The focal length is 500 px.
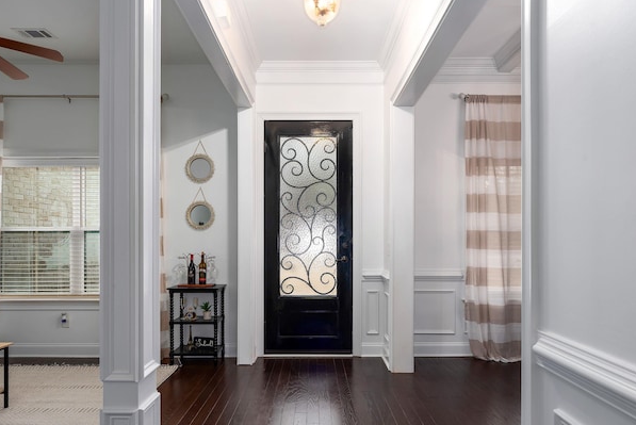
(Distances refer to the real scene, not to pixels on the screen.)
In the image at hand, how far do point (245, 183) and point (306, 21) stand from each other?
1.54 meters

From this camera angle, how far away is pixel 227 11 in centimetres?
323

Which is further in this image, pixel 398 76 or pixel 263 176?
pixel 263 176

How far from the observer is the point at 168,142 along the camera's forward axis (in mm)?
5050

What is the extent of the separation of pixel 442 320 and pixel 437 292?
28 cm

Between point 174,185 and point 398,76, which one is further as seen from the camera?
point 174,185

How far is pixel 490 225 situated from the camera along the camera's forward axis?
4.79 metres

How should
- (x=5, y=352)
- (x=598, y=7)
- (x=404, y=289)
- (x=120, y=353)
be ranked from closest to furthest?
(x=598, y=7), (x=120, y=353), (x=5, y=352), (x=404, y=289)

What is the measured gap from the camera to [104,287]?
5.18 feet

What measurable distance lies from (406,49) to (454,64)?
4.60 feet

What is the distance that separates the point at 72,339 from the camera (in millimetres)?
5018

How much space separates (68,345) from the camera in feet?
16.4

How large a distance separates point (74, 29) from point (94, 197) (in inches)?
64.6

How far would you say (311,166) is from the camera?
4.99 metres

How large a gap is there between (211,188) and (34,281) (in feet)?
6.68

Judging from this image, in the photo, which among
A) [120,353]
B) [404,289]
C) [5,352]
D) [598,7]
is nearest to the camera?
[598,7]

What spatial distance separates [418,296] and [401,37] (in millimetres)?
2459

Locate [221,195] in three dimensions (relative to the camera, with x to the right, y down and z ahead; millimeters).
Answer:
(-982, -172, 5058)

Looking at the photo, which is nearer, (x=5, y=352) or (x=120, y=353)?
(x=120, y=353)

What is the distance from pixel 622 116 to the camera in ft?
3.57

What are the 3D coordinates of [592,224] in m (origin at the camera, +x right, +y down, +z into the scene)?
(0.66, 0.03, 1.19)

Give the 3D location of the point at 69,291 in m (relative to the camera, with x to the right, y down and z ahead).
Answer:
(-2.53, 0.80, 5.07)

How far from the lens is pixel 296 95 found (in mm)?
4985
